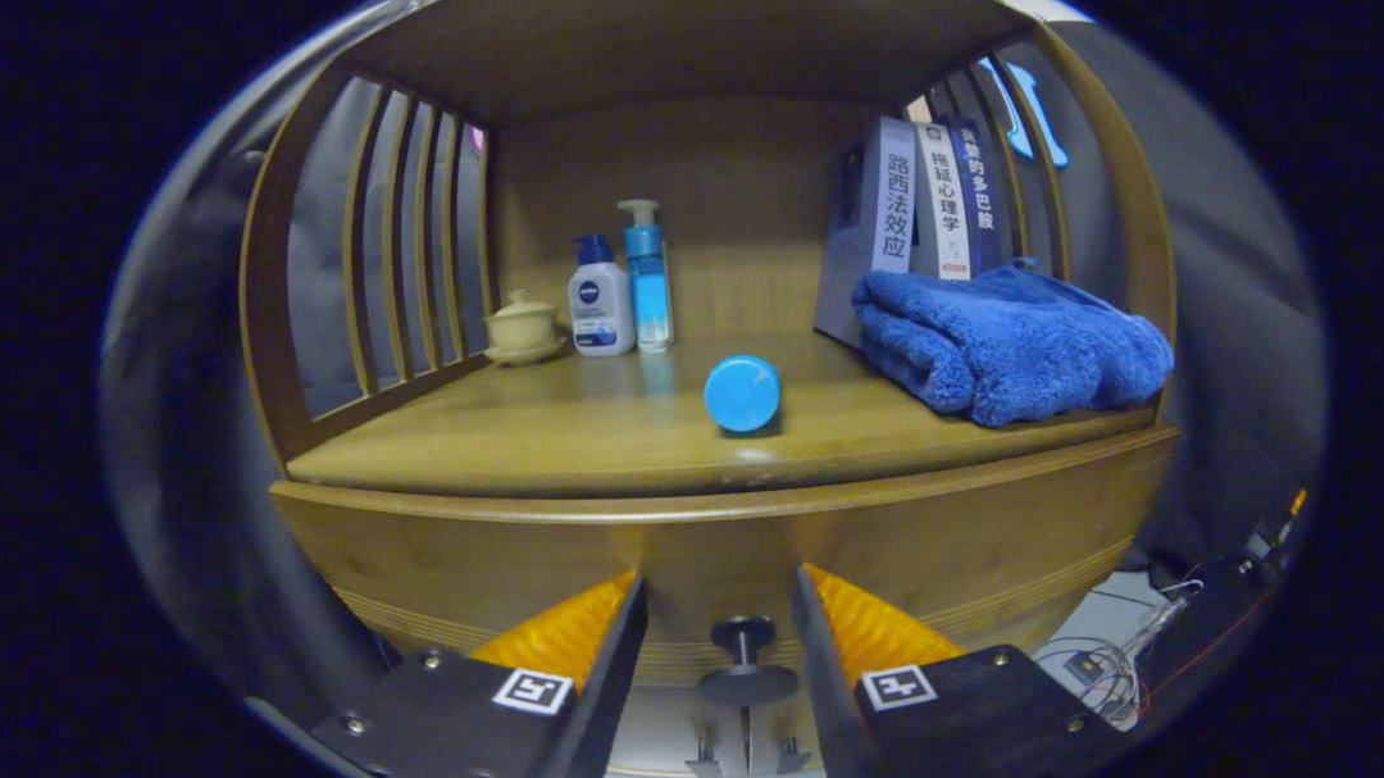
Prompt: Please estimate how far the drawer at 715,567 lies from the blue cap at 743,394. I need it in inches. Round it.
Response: About 3 in

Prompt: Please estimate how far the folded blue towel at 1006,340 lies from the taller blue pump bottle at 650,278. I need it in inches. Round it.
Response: About 13 in

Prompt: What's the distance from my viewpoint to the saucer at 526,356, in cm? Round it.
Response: About 38 cm

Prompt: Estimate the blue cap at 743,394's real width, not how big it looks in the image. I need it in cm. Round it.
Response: About 3 cm

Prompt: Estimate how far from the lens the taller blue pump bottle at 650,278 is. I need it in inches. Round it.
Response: About 15 in

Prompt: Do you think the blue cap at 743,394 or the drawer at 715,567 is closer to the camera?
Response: The drawer

